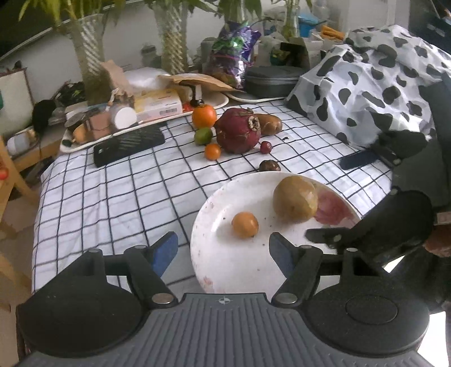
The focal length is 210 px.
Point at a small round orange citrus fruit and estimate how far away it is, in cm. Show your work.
Position in the image: (244, 224)
Edge pixels: (242, 211), (247, 238)
Apparent size = √((247 − 242)² + (238 − 211)²) = 27 px
True size ≈ 3.0 cm
Distance from the camera = focal length × true size / apparent size = 210 × 3.0 / 27 = 23.3 cm
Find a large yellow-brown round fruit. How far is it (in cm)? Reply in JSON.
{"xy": [294, 202], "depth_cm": 21.5}
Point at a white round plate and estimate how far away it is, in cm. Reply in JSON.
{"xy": [225, 262], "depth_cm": 21.3}
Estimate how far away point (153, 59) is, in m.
0.75
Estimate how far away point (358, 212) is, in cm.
26.4
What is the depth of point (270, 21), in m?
0.88
